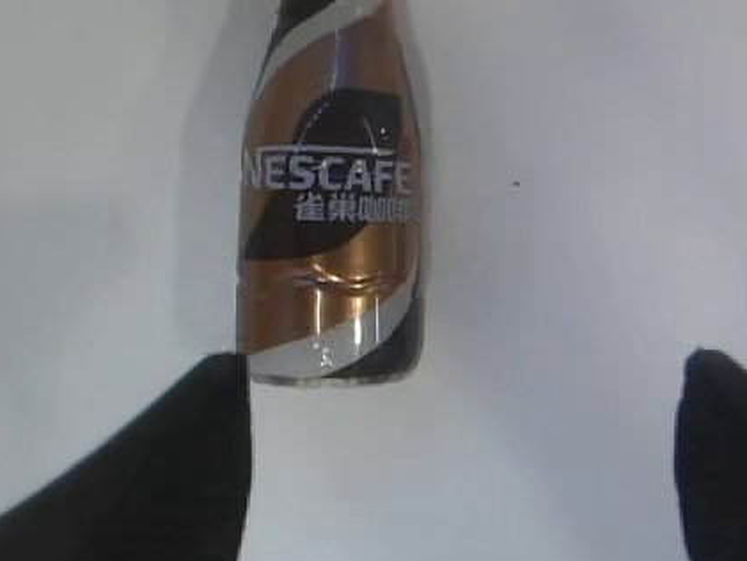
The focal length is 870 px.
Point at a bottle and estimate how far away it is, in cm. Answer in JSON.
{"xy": [332, 194], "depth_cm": 25.2}
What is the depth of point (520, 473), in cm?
31.7
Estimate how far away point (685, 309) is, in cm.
32.6
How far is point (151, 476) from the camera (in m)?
0.086
